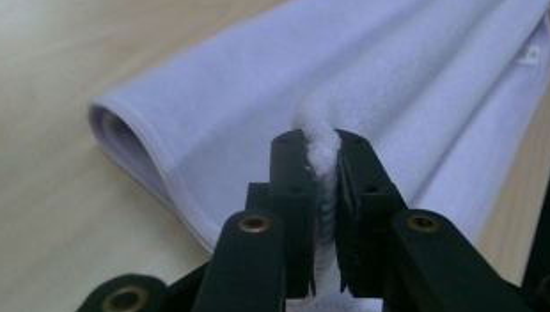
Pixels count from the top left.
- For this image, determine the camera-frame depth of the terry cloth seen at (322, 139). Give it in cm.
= 10.8
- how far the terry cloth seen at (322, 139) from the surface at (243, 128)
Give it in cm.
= 9.8
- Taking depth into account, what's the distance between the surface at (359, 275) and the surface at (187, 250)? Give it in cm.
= 10.9
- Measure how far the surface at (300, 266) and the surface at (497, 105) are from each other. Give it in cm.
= 25.3
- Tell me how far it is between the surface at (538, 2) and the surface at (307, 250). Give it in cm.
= 30.6
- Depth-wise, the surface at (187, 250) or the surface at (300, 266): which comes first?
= surface at (300, 266)
